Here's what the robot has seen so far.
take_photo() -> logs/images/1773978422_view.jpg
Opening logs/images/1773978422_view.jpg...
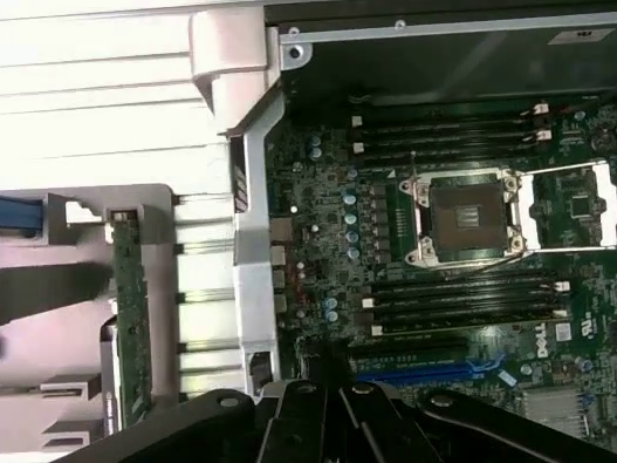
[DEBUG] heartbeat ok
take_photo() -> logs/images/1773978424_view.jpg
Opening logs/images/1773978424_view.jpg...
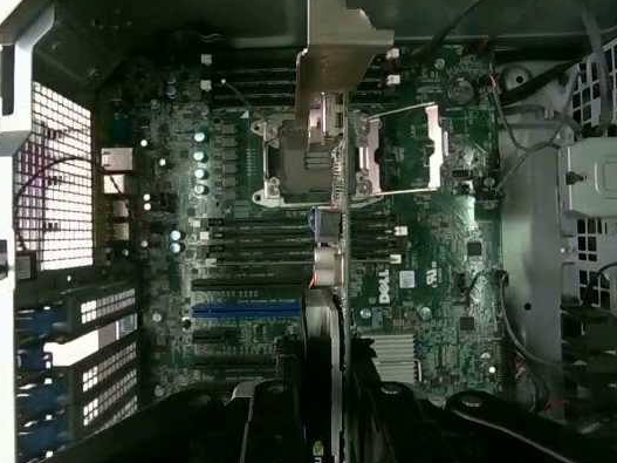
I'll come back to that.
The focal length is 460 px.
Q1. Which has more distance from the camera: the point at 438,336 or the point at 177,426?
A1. point at 438,336

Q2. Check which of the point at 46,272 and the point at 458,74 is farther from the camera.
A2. point at 458,74

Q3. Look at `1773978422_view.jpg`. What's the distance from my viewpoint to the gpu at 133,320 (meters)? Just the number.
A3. 0.313

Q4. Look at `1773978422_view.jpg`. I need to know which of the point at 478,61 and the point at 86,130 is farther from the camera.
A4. point at 86,130

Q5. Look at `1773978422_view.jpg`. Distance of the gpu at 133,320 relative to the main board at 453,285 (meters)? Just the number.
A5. 0.236

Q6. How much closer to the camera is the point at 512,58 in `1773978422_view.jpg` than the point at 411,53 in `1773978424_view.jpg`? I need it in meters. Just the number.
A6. 0.065

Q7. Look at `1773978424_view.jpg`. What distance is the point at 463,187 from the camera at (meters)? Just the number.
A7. 0.355

